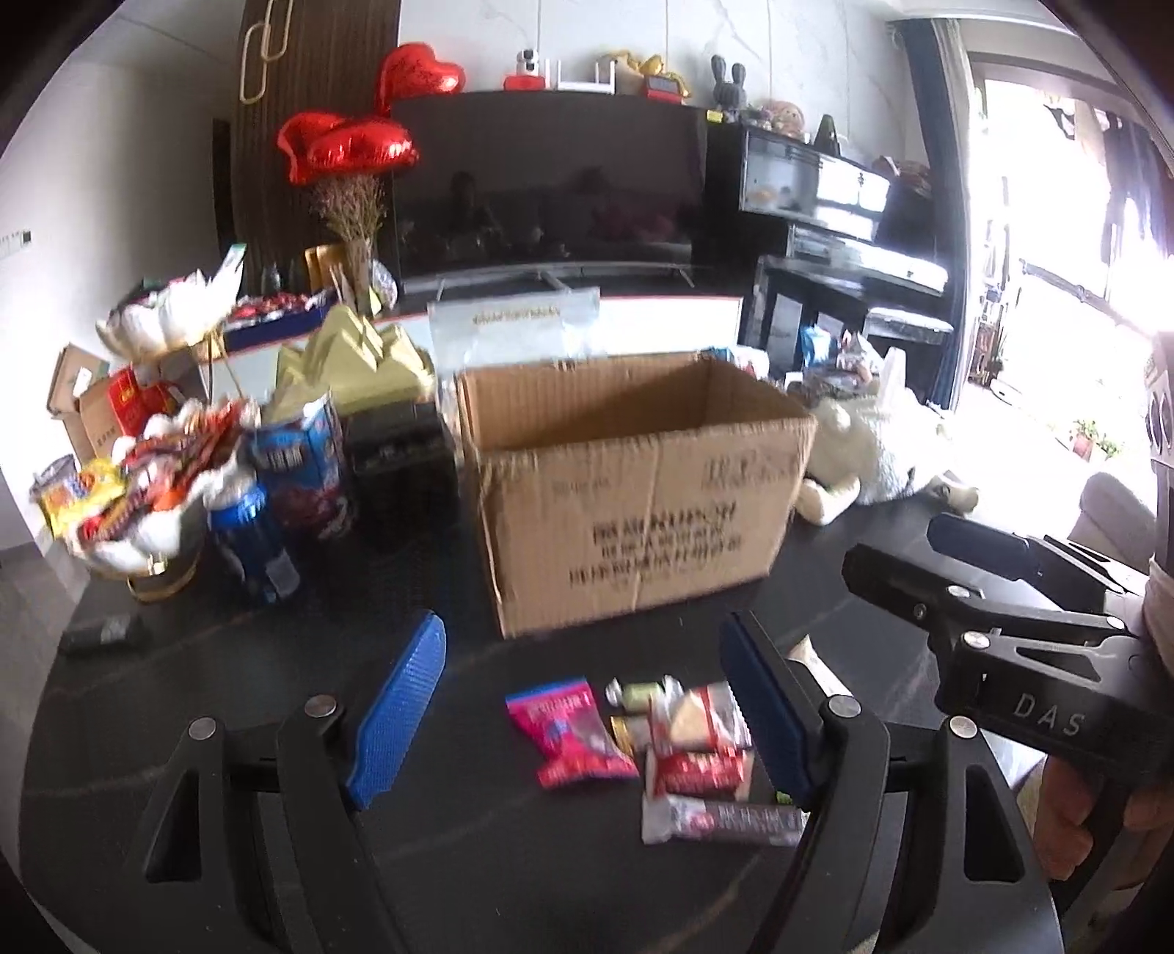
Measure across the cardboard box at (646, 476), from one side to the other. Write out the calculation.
Real span ≈ 20.6 cm
Edge pixels: (624, 357), (670, 601)
Span in pixels = √((670 − 624)² + (601 − 357)²) = 248 px
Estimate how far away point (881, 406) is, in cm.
44.7
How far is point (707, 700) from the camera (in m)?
0.262
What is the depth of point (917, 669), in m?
0.282
